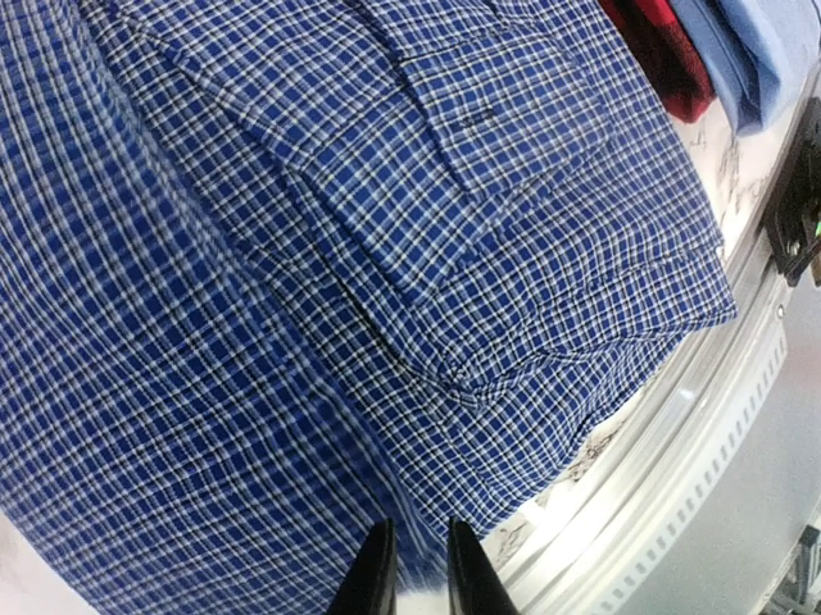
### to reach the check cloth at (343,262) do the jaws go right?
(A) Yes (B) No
B

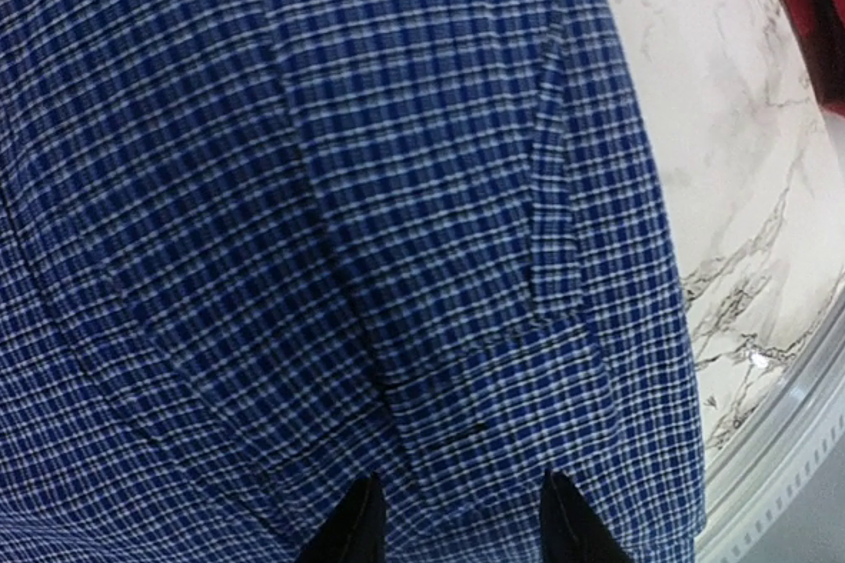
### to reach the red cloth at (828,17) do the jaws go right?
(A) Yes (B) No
A

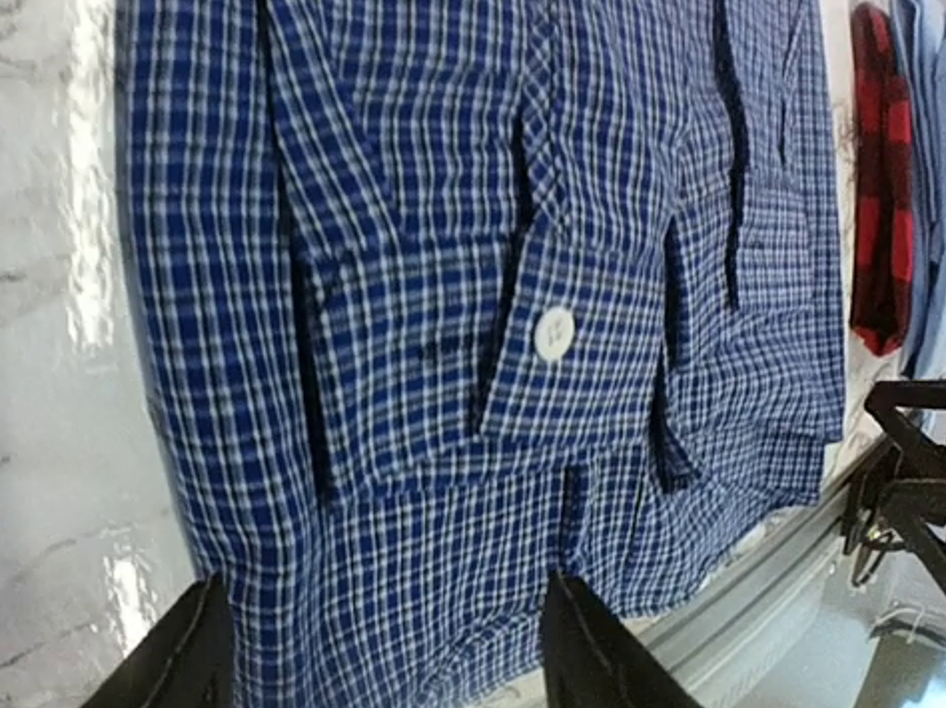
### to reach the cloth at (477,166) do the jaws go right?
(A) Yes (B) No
A

